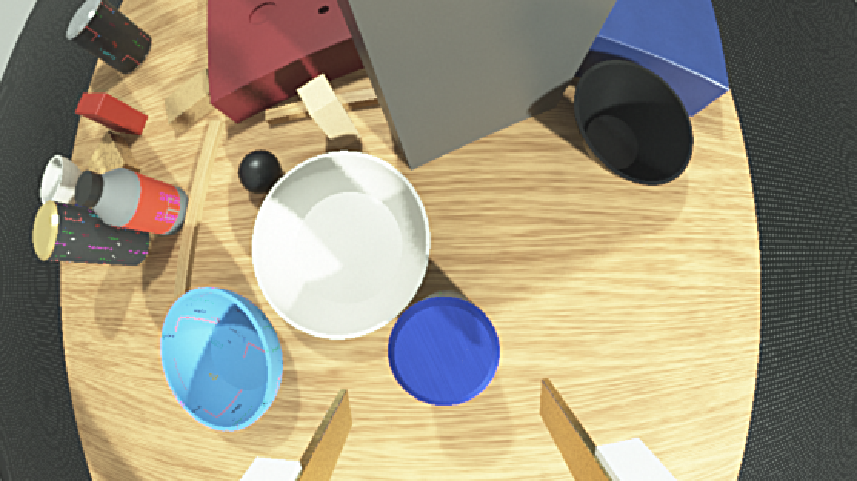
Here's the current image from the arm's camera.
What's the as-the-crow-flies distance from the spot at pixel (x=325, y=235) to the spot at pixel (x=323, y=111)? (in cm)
10.4
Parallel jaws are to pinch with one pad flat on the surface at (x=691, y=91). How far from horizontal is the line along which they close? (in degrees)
0
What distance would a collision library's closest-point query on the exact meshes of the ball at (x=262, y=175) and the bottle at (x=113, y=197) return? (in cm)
8.1
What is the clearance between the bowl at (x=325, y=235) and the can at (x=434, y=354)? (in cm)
0.6
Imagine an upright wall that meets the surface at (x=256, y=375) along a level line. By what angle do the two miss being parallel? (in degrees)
90
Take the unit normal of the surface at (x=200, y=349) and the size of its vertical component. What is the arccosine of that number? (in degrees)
52
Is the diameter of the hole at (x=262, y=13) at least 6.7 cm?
no
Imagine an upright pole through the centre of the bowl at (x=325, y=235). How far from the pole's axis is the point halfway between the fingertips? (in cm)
11.5
